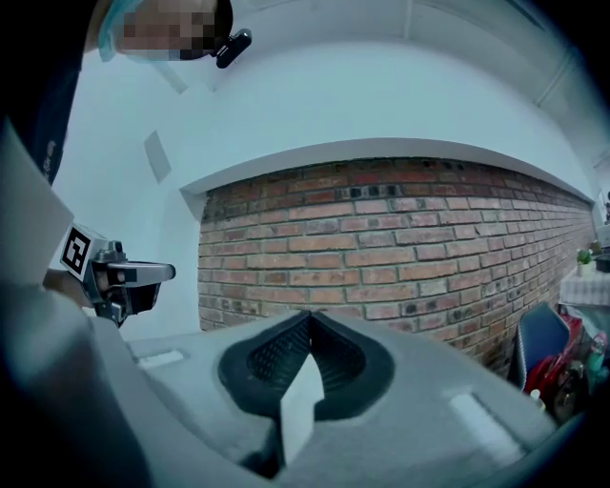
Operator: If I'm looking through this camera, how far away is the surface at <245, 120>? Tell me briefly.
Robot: About 491 mm from the camera.
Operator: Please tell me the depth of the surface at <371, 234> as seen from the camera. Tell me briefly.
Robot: Depth: 466 mm.
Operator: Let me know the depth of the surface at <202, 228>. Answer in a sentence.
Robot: It's about 636 mm away.
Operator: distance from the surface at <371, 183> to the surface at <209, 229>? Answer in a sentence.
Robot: It comes to 748 mm.
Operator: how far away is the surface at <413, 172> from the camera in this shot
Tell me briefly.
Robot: Close to 465 mm.
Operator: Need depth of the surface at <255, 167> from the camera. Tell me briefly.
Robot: Close to 485 mm.
